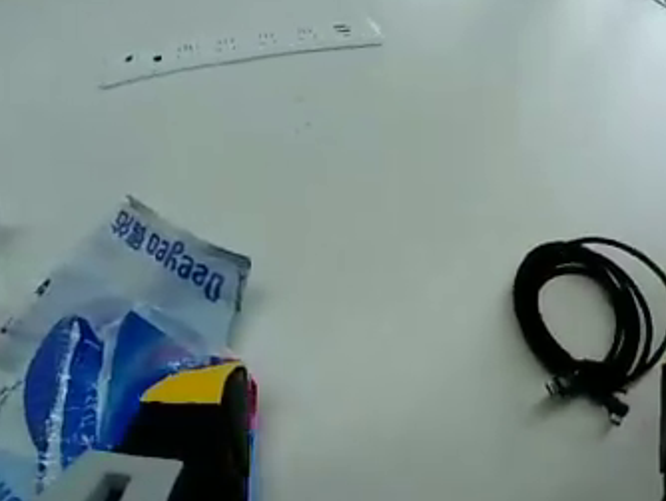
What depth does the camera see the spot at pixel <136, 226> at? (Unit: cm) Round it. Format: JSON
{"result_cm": 24}
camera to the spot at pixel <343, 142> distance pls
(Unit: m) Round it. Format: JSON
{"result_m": 0.31}
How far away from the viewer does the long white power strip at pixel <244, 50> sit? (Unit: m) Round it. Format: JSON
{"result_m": 0.37}
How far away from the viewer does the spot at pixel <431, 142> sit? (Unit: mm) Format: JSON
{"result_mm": 316}
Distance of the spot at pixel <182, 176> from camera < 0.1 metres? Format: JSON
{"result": false}
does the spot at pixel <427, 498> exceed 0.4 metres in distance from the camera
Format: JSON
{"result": false}
